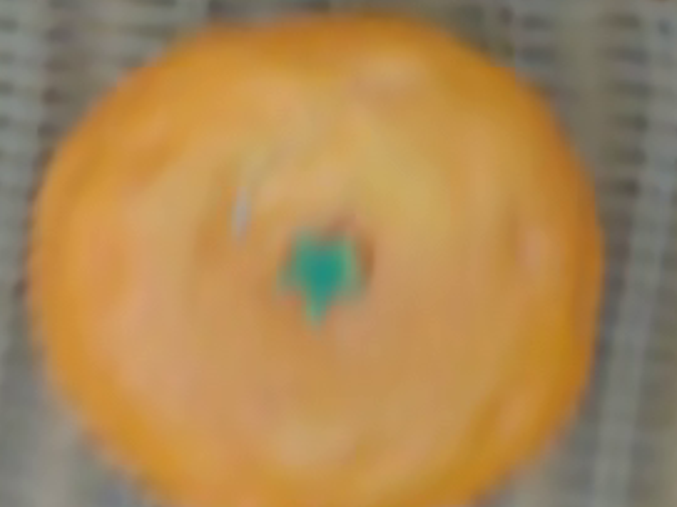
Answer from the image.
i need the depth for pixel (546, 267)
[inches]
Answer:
Around 7.8 in
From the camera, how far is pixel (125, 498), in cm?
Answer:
Around 24.0 cm
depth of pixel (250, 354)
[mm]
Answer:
Around 195 mm
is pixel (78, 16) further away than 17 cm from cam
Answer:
Yes
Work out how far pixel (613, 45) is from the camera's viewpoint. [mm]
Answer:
Around 243 mm
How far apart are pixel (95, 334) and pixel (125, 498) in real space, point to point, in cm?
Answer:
Around 5.2 cm
